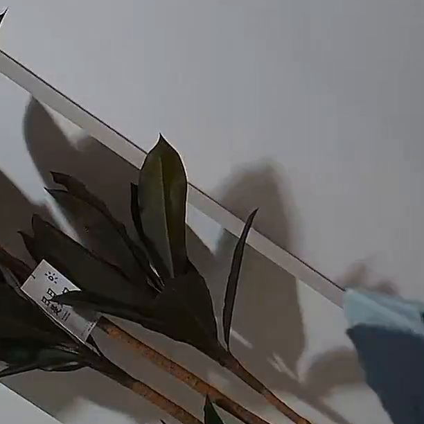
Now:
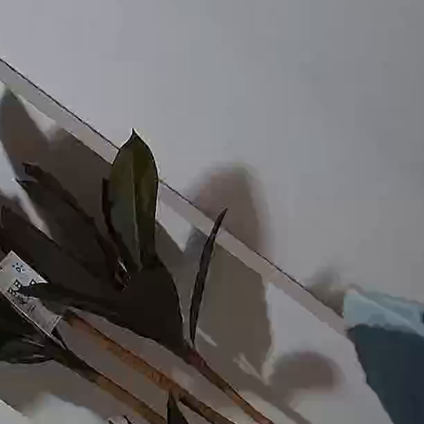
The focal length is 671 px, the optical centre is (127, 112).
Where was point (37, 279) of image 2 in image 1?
[70, 287]
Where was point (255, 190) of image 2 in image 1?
[283, 189]
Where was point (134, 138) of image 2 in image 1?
[162, 142]
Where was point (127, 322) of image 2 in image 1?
[160, 327]
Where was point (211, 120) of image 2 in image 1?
[236, 120]
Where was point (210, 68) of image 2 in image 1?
[233, 68]
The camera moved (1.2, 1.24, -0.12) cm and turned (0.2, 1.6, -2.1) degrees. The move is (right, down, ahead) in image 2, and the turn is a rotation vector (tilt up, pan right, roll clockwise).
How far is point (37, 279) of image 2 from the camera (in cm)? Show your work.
Match in image 1: (70, 287)
Lens distortion: small
Corrected for the turn = (70, 287) rotated by (-0.2, -1.6, 2.1) degrees = (45, 287)
Shift in x = 45 - 37 = 8 px, too small to triangulate
Depth ≈ 103.3 cm
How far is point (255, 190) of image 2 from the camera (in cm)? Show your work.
Match in image 1: (283, 189)
Lens distortion: small
Corrected for the turn = (283, 189) rotated by (-0.2, -1.6, 2.1) degrees = (260, 196)
Shift in y = 196 - 190 = 6 px, too small to triangulate
Depth ≈ 140.7 cm
